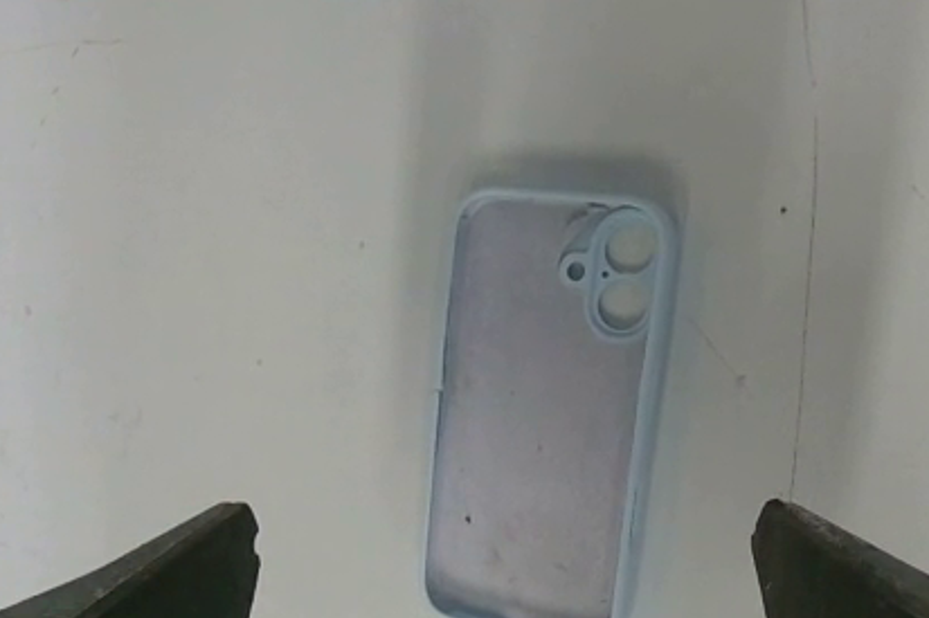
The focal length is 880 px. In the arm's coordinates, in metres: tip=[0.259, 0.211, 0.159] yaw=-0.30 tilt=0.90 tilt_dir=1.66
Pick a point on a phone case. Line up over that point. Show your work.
Phone case: pixel (563, 279)
Where the gripper would land: (705, 440)
Gap right in the image ≈ -0.046 m
Gap up in the image ≈ 0.052 m
Image right, in the arm's axes = (cos(yaw), sin(yaw)) = (cos(-0.30), sin(-0.30)) = (0.955, -0.296)
Image up, in the arm's axes = (-sin(yaw), cos(yaw)) = (0.296, 0.955)
Move = gap right * image right + gap up * image up = -0.046 * (0.955, -0.296) + 0.052 * (0.296, 0.955) = (-0.029, 0.063) m
Goal = tip + move = (0.259, 0.211) + (-0.029, 0.063) = (0.230, 0.274) m
Distance to move = sqrt((-0.029)^2 + 0.063^2) = 0.069 m
Lined up before moving (within 0.02 m)? 0.069 >= 0.02, so no
